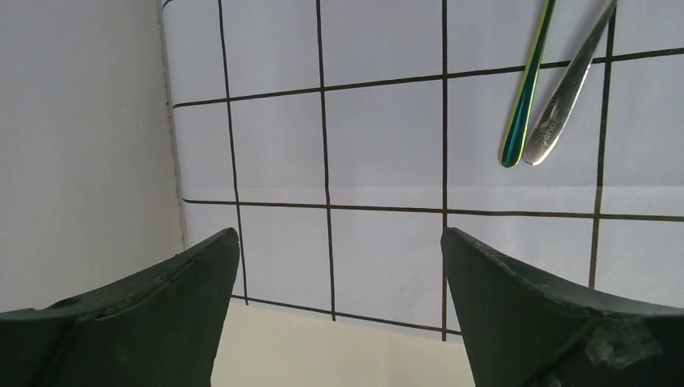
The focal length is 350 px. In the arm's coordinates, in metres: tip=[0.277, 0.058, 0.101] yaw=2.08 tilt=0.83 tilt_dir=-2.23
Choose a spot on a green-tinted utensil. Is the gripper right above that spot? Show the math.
Green-tinted utensil: at (514, 139)
Going straight down, the gripper lands at: (395, 203)
Offset right in the image ≈ 0.070 m
Offset up in the image ≈ 0.042 m
Image right, in the arm's axes = (cos(yaw), sin(yaw)) = (cos(2.08), sin(2.08)) = (-0.487, 0.873)
Image up, in the arm's axes = (-sin(yaw), cos(yaw)) = (-0.873, -0.487)
Move = offset right * image right + offset up * image up = 0.070 * (-0.487, 0.873) + 0.042 * (-0.873, -0.487) = (-0.071, 0.041) m
New position = tip + move = (0.277, 0.058) + (-0.071, 0.041) = (0.206, 0.099) m
Distance to move = sqrt((-0.071)^2 + 0.041^2) = 0.082 m
Lined up (within 0.02 m)? 0.082 >= 0.02, so no
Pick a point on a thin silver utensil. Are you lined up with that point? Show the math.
Thin silver utensil: at (544, 135)
Going straight down, the gripper lands at: (395, 203)
Offset right in the image ≈ 0.087 m
Offset up in the image ≈ 0.044 m
Image right, in the arm's axes = (cos(yaw), sin(yaw)) = (cos(2.08), sin(2.08)) = (-0.487, 0.873)
Image up, in the arm's axes = (-sin(yaw), cos(yaw)) = (-0.873, -0.487)
Move = offset right * image right + offset up * image up = 0.087 * (-0.487, 0.873) + 0.044 * (-0.873, -0.487) = (-0.081, 0.055) m
New position = tip + move = (0.277, 0.058) + (-0.081, 0.055) = (0.196, 0.113) m
Distance to move = sqrt((-0.081)^2 + 0.055^2) = 0.098 m
Lined up (within 0.02 m)? 0.098 >= 0.02, so no
